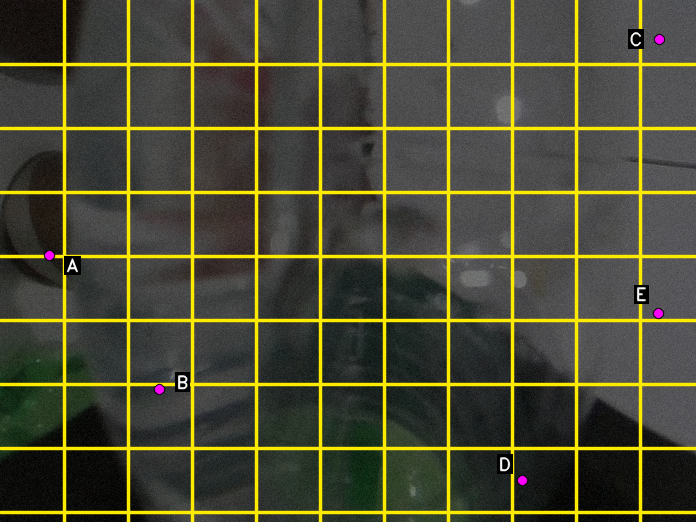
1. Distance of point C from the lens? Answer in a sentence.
In this image, the depth of point C is roughly 44.4cm.
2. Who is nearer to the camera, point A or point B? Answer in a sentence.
Of point A and point B, the one in front from the camera's view is point B.
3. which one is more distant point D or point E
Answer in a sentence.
Comparing point E and point D, the more distant object is point E.
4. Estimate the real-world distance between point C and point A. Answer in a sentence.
From point C to point A it is 47.2cm.
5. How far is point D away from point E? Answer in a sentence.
The actual distance between point D and point E is close to 41.6cm.
